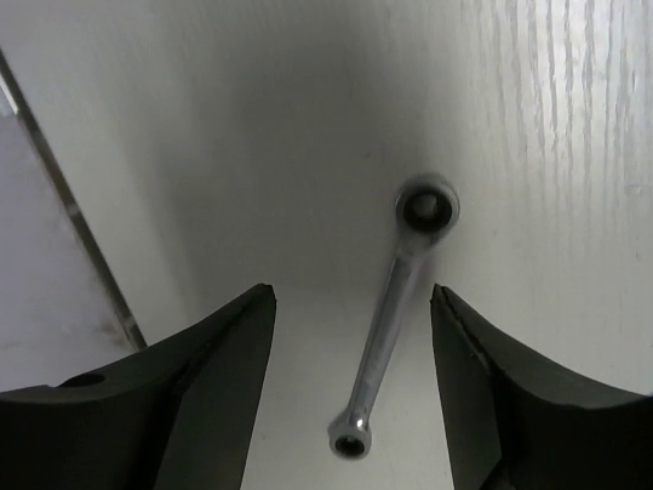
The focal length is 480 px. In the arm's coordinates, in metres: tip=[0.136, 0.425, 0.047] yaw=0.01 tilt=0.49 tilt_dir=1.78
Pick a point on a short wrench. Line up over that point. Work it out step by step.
Short wrench: at (391, 323)
Where the gripper would land: (364, 254)
Error right in the picture ≈ 0.011 m
Error up in the picture ≈ -0.030 m
Picture right, in the arm's axes = (cos(yaw), sin(yaw)) = (cos(0.01), sin(0.01)) = (1.000, 0.010)
Picture up, in the arm's axes = (-sin(yaw), cos(yaw)) = (-0.010, 1.000)
Move = error right * picture right + error up * picture up = 0.011 * (1.000, 0.010) + (-0.030) * (-0.010, 1.000) = (0.011, -0.030) m
New position = tip + move = (0.136, 0.425) + (0.011, -0.030) = (0.147, 0.395) m
Distance to move = sqrt(0.011^2 + (-0.030)^2) = 0.032 m
Lined up before moving (within 0.02 m)? 0.032 >= 0.02, so no
